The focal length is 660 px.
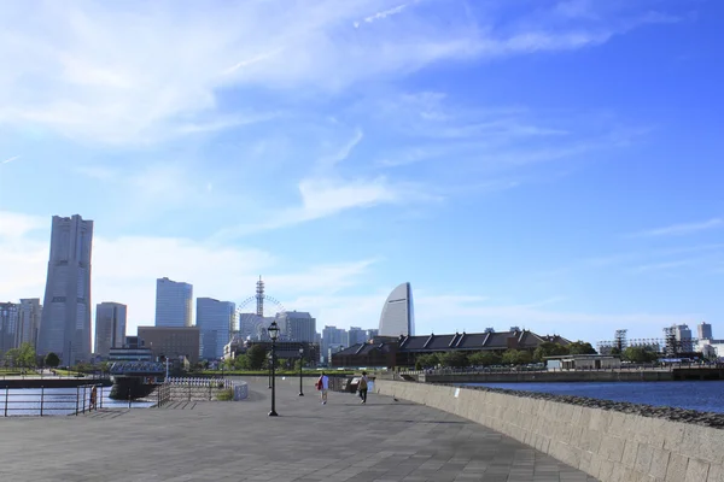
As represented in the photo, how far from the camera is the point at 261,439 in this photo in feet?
67.0

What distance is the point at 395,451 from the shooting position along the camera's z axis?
17.2m

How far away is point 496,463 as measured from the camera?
14.6m

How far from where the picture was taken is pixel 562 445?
14.7m

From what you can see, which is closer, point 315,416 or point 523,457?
point 523,457

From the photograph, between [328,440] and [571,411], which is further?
[328,440]

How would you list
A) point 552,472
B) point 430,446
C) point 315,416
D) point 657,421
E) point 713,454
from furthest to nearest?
point 315,416 > point 430,446 > point 552,472 > point 657,421 > point 713,454

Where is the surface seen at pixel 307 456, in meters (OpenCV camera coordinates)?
(-1.38, 5.40, 16.47)

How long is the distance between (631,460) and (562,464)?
3489 millimetres

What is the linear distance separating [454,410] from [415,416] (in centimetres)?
180

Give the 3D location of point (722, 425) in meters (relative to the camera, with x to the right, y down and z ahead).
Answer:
(4.93, 2.53, 8.99)

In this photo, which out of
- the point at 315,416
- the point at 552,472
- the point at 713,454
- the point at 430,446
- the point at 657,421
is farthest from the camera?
the point at 315,416

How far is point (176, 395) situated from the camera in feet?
189

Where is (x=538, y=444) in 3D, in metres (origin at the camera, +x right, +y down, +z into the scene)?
(4.46, 5.13, 16.58)

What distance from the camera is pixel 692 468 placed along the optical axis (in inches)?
351

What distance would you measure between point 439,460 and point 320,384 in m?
28.7

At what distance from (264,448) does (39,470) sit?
5.78m

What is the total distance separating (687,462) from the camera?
9.05 m

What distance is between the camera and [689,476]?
351 inches

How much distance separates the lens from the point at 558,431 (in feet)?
50.0

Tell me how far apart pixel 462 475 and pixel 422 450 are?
423 cm

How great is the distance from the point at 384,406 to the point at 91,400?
16.1 metres

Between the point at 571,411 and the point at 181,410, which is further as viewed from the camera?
the point at 181,410
